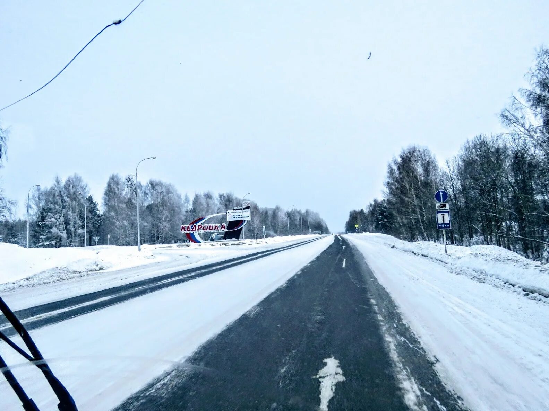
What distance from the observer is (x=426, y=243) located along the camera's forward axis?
24.0 m

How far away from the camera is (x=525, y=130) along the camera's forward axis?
16.6 m

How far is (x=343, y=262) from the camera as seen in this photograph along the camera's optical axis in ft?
52.8

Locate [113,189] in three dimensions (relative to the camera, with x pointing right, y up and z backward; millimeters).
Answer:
(-36577, 3555, -71688)

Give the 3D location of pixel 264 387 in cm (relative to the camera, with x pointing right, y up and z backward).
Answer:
(-10, -190, -329)

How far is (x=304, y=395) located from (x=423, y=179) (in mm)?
39156

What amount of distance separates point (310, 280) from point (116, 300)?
565 centimetres

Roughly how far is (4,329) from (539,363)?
27.8 feet

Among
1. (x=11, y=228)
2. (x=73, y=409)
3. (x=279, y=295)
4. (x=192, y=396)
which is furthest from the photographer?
(x=11, y=228)

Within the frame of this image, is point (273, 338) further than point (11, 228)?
No

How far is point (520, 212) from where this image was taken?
23.0 m

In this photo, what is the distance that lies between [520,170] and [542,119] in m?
8.99

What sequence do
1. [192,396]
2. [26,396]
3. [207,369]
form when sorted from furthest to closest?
[207,369], [192,396], [26,396]

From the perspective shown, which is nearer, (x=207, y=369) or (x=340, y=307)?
(x=207, y=369)

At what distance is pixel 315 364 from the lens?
3844 mm

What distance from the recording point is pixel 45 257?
1675cm

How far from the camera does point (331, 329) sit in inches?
205

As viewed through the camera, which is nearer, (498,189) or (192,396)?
(192,396)

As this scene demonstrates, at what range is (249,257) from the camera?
21.2 metres

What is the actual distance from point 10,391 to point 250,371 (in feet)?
8.17

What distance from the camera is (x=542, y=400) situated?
3004 mm

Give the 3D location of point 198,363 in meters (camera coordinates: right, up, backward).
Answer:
(-0.94, -1.96, -3.92)

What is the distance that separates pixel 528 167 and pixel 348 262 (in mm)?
11686
